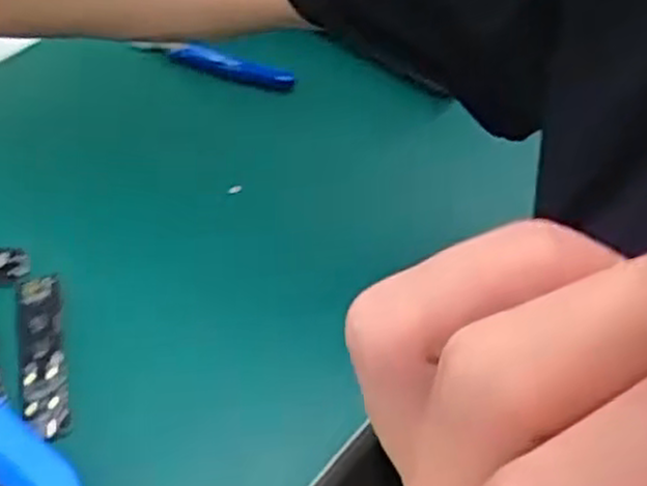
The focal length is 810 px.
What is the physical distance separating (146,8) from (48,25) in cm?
5.8

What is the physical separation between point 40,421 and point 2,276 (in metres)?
0.09

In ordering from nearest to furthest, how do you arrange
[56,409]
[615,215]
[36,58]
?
1. [615,215]
2. [56,409]
3. [36,58]

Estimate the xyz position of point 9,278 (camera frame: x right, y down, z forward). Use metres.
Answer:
(-0.170, 0.019, 0.434)

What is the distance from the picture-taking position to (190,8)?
1.264 feet

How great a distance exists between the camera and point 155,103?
541 mm

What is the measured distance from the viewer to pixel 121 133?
1.807 feet

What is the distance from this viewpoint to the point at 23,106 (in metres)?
0.53

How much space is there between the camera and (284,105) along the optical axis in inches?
21.55

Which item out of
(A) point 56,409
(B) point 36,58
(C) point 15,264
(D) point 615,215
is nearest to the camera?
(D) point 615,215

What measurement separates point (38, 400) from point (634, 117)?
0.30m

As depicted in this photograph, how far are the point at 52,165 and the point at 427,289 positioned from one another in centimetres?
47.1

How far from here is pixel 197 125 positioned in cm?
55.2

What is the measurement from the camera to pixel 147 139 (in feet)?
1.82

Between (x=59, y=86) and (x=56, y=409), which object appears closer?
(x=56, y=409)

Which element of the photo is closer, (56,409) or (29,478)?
(29,478)

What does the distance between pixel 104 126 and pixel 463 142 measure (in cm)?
24.3

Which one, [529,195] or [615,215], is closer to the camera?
[615,215]

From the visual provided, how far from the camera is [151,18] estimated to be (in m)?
0.39

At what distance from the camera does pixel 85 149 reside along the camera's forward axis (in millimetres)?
548

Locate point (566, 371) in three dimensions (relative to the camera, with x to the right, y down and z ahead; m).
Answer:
(0.029, 0.015, 0.099)

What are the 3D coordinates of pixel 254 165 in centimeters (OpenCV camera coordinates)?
(-4.8, -5.5, 56.6)

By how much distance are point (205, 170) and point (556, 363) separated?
0.48 meters
